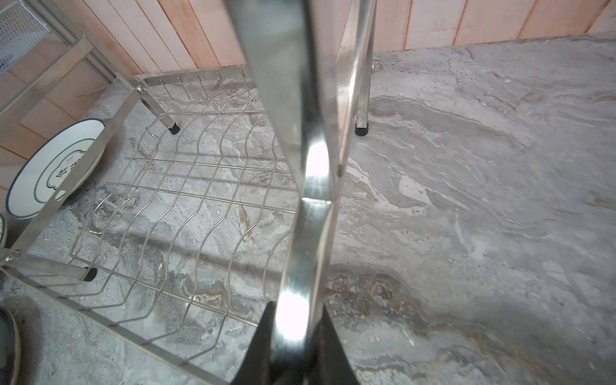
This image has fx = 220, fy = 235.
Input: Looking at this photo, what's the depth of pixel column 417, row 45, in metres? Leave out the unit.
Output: 0.323
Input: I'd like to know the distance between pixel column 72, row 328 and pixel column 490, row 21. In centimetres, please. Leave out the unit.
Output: 62.5
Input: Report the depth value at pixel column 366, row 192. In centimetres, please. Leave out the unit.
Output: 23.0
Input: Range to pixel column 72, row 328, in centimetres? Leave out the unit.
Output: 25.0
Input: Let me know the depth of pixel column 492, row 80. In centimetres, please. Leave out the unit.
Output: 25.1
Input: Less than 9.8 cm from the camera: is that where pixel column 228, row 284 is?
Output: No.
